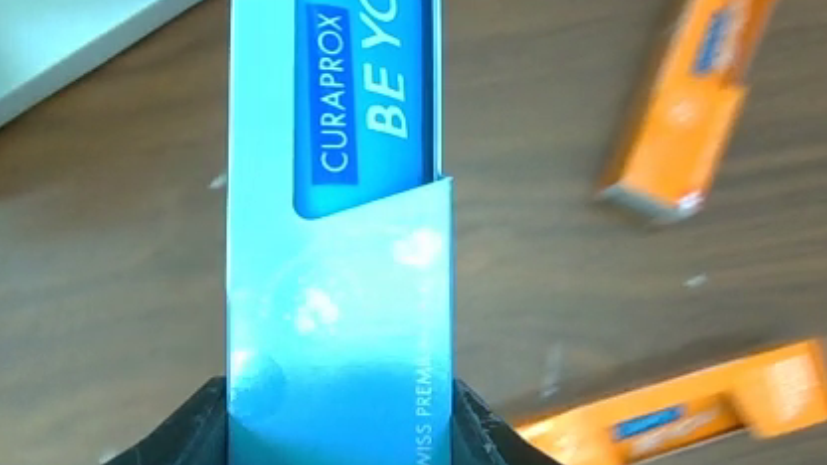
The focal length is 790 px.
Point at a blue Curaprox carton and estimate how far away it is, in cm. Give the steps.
Pixel: (340, 197)
Opposite edges: (229, 193), (449, 192)
Size in the image = √((449 − 229)² + (193 − 192)²) = 220 px
True size ≈ 3.6 cm
Depth = focal length × true size ÷ size in the image = 790 × 3.6 ÷ 220 = 12.9 cm
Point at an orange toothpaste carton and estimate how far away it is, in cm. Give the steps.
Pixel: (659, 177)
Opposite edges: (670, 30), (749, 65)
Size in the image = √((749 − 670)² + (65 − 30)²) = 86 px
True size ≈ 3.8 cm
Depth = focal length × true size ÷ size in the image = 790 × 3.8 ÷ 86 = 34.9 cm
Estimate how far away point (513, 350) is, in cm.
36.8
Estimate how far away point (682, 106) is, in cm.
34.3
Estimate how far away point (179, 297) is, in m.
0.369
